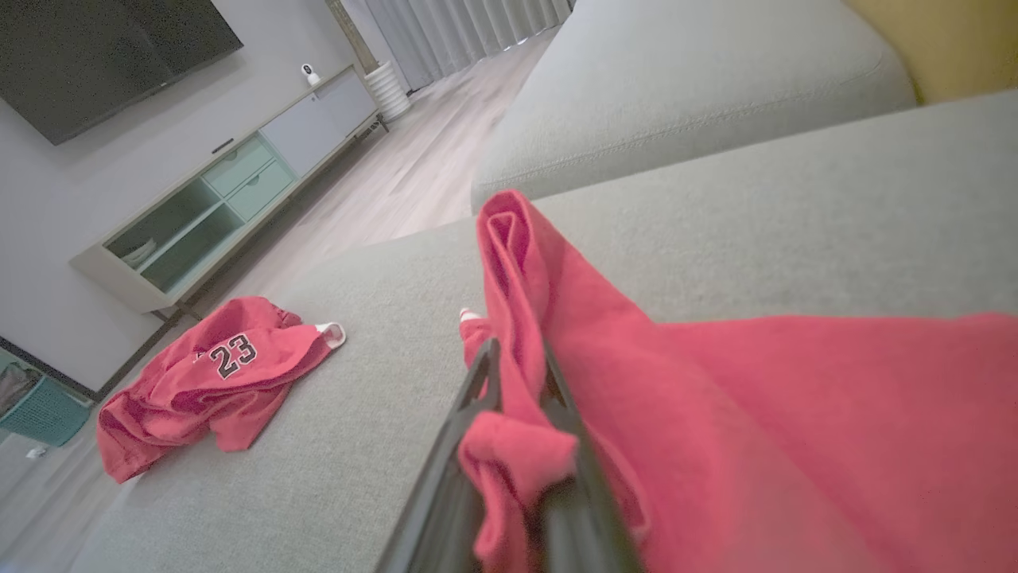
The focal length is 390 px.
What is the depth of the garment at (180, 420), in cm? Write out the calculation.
Actual size: about 22.5 cm
Edges: (117, 481), (294, 314)
Size in pixels = sqrt((294 - 117)^2 + (481 - 314)^2) = 243 px
Distance = focal length * actual size / size in pixels = 390 * 22.5 / 243 = 36.1 cm
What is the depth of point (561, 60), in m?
0.747
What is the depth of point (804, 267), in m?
0.193
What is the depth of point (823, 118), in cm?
39.9
